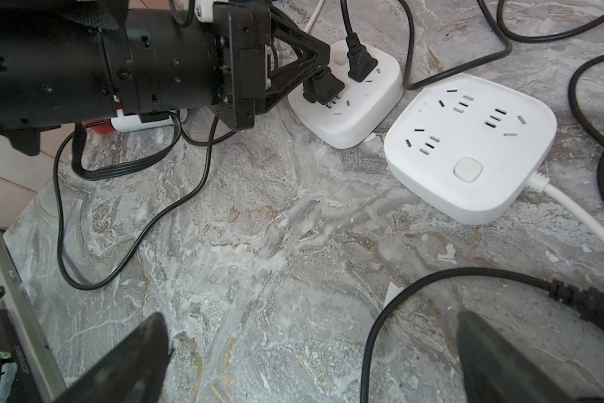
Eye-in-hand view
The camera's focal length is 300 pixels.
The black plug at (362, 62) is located 23.2 cm from the end effector's fingertips.
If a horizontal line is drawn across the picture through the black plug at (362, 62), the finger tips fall below it.
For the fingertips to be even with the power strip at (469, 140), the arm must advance 14.0 cm.
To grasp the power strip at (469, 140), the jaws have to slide right.
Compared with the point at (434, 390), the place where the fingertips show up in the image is higher.
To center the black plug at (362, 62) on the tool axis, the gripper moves 4.3 cm right and 3.9 cm up.
